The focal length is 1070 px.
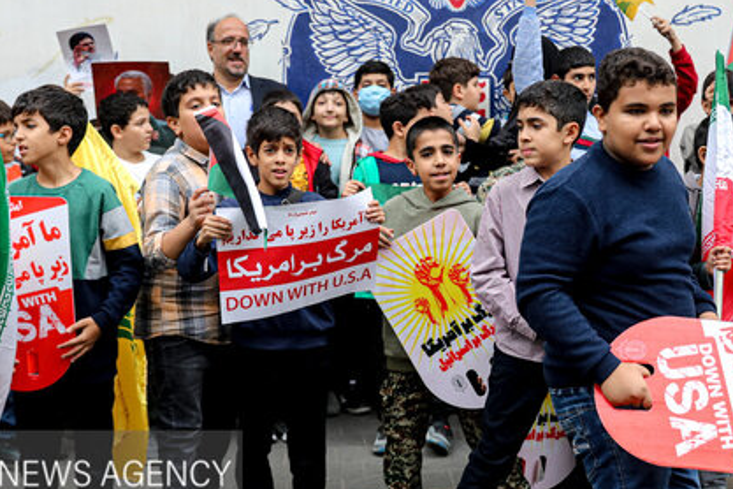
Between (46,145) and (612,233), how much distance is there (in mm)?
2366

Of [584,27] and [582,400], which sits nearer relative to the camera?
[582,400]

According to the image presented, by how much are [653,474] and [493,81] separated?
5011 mm

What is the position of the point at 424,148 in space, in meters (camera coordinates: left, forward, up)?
(-0.25, 4.54, 0.41)

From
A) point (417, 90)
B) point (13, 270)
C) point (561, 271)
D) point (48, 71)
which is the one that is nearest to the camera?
point (561, 271)

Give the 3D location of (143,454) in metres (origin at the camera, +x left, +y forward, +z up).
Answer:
(1.04, 5.10, -0.98)

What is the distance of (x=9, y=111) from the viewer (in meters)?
5.91

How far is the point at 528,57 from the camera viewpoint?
5748mm

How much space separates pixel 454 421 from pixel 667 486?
3.56m

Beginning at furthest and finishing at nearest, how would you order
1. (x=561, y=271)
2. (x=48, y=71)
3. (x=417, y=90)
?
(x=48, y=71) > (x=417, y=90) > (x=561, y=271)

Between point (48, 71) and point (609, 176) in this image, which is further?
point (48, 71)

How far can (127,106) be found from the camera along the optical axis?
5.94m

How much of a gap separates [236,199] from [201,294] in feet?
1.52

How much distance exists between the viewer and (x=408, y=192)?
4.71 meters

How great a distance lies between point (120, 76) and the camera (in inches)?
263

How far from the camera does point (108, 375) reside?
446cm

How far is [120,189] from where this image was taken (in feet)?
17.8

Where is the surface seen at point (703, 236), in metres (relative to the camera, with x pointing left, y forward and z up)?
(-1.35, 4.21, 0.03)

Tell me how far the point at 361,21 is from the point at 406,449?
13.1 ft

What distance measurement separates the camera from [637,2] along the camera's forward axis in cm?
598

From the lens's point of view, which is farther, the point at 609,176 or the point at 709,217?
the point at 709,217

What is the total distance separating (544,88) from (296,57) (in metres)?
3.76

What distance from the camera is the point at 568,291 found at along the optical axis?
10.3ft
